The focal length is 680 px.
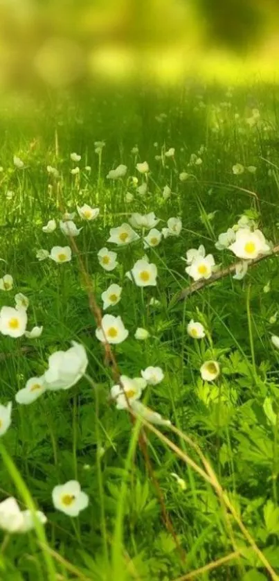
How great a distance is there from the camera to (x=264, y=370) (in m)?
1.38

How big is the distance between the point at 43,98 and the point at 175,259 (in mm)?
3514

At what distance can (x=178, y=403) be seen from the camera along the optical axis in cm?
135

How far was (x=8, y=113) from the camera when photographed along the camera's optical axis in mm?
5332

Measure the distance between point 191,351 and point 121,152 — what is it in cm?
194

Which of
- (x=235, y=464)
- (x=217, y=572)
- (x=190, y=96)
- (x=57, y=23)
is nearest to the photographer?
(x=217, y=572)

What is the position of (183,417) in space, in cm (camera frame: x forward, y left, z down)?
(128, -8, 24)

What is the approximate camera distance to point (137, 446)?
119 centimetres

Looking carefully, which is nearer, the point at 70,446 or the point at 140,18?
the point at 70,446

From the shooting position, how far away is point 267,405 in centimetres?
120

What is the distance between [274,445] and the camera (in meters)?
1.09

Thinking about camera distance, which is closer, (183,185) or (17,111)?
(183,185)

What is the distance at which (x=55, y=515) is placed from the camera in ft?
3.60

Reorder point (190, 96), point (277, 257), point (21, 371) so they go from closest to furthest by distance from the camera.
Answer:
point (21, 371), point (277, 257), point (190, 96)

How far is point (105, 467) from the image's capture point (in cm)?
108

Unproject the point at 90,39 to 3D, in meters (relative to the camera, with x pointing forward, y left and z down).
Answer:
(2.21, 0.16, -0.82)

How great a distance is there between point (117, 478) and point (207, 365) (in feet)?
0.81

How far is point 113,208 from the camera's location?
2668 millimetres

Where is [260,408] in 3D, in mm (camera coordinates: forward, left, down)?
(1229, -220, 213)

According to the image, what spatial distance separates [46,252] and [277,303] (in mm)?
723

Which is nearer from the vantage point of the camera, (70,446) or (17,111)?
(70,446)

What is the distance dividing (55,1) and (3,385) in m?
1.15

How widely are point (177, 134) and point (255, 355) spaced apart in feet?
8.84
